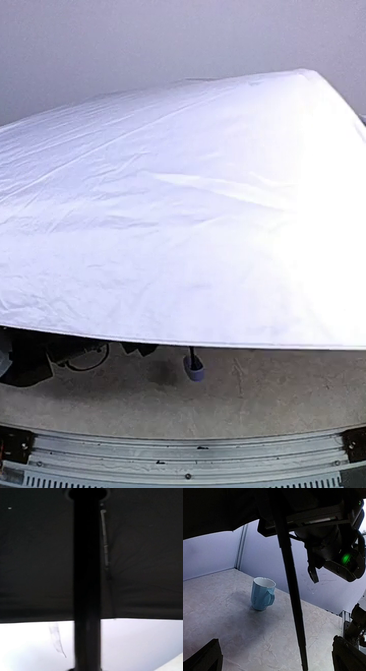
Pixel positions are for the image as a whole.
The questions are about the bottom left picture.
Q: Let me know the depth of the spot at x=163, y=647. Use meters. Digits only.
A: 0.704
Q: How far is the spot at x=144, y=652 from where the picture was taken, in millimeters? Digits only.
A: 688
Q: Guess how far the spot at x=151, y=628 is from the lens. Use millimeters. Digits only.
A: 702
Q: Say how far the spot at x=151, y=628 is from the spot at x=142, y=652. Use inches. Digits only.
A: 3.8
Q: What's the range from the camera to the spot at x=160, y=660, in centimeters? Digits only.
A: 69.7
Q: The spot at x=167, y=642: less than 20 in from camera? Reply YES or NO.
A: NO
